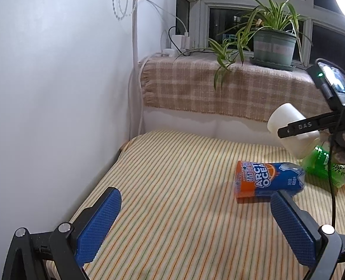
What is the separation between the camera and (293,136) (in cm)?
23.7

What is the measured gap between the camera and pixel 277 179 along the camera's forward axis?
24.4cm

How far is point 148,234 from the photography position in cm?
23.4

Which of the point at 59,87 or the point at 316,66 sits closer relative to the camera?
the point at 316,66

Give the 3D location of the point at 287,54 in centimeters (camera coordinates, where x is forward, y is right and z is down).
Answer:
(38.8, 31.2, -24.0)

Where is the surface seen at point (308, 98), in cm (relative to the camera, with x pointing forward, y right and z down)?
(33.5, 31.9, -10.1)

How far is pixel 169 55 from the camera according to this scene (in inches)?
21.86

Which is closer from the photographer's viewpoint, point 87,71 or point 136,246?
point 136,246

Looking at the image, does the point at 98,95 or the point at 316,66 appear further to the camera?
the point at 98,95

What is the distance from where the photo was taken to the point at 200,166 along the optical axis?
36.7 cm

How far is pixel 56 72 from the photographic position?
24.7 centimetres

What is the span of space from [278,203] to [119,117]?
430mm

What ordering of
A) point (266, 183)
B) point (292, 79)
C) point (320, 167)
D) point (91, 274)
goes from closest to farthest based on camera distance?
1. point (91, 274)
2. point (266, 183)
3. point (320, 167)
4. point (292, 79)

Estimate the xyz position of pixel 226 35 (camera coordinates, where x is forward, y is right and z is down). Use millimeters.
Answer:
(959, 318, -653)

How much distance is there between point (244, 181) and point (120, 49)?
39.9 cm

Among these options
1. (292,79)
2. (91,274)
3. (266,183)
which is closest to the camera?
(91,274)

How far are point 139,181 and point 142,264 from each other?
0.545ft

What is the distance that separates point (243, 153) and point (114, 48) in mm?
393

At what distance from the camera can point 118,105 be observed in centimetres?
44.4

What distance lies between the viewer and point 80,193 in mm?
346

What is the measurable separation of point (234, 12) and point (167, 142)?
0.97m

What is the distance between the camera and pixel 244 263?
0.18m

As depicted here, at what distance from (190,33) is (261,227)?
1.06 m
